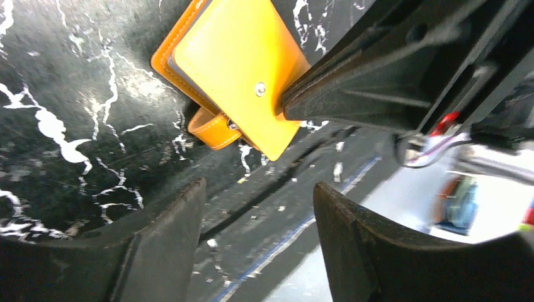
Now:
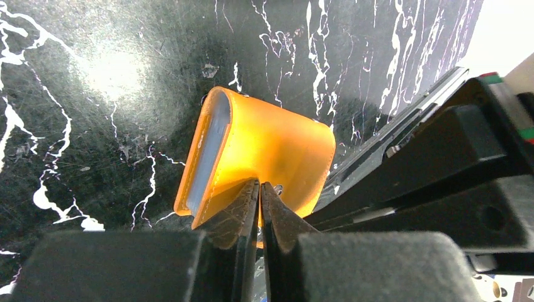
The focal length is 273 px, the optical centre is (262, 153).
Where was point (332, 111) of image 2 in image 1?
[321, 47]
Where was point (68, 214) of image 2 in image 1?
[22, 101]
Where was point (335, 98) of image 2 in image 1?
[322, 33]
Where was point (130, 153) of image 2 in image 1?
[83, 47]
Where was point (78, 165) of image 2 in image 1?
[25, 47]
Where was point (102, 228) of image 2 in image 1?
[61, 129]
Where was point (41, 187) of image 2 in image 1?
out of view
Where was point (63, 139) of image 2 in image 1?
[3, 14]
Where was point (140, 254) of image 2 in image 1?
on the gripper
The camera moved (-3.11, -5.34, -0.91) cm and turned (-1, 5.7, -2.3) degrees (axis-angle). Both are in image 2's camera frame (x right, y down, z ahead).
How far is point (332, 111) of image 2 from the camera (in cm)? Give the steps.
Match in image 1: (321, 47)
Lens distortion: small
Without the rotation = (321, 47) rotated by (1, -5.7, 2.3) degrees = (298, 45)
Disparity in y = 45 - 111 = -66 px
Pixels from centre = 45 - 153 = -108 px
Depth = (focal length * move down - pixels from centre * move ahead) / disparity = (273 * (-5.34) - (-108) * (-0.91)) / (-66) = (-1457.82 - 98.28) / (-66) = -1556.1 / (-66) = 23.6 cm
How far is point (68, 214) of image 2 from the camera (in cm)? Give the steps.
Match in image 1: (22, 101)
Lens distortion: small
Without the rotation = (22, 101) rotated by (1, -5.7, 2.3) degrees = (-29, 79)
Disparity in y = 79 - 214 = -135 px
Pixels from centre = 79 - 153 = -74 px
Depth = (focal length * move down - pixels from centre * move ahead) / disparity = (273 * (-5.34) - (-74) * (-0.91)) / (-135) = (-1457.82 - 67.34) / (-135) = -1525.16 / (-135) = 11.3 cm
